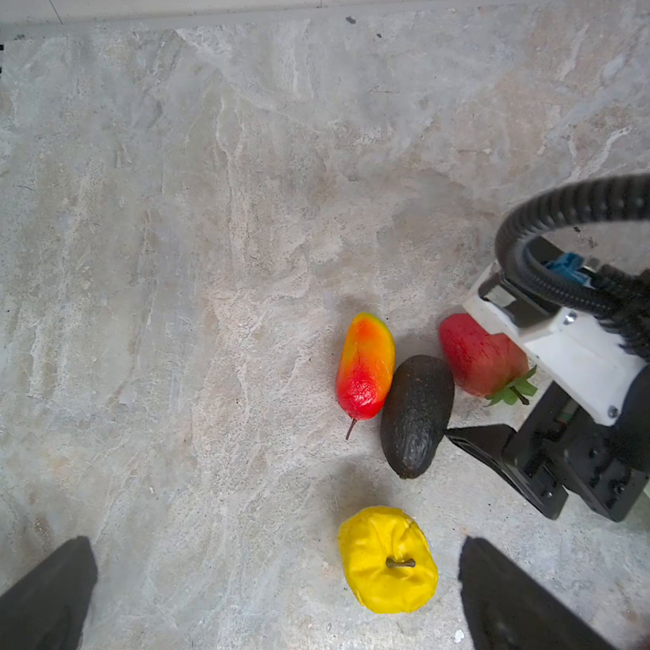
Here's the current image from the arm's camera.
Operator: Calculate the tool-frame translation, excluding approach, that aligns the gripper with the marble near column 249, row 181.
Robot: Left by 2.7 centimeters / up by 3.2 centimeters
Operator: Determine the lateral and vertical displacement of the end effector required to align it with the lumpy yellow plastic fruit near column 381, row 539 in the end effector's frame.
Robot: Right by 7.1 centimeters / down by 15.9 centimeters
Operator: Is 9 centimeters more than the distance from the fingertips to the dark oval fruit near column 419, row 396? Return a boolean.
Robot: False
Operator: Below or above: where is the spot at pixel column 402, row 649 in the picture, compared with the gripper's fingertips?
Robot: Below
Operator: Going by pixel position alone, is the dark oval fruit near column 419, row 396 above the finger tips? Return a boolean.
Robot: True
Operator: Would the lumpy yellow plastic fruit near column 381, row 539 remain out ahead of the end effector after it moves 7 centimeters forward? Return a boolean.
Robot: True
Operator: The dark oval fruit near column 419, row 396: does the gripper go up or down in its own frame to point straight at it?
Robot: Down
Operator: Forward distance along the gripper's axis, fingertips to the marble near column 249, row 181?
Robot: Approx. 33.9 centimeters
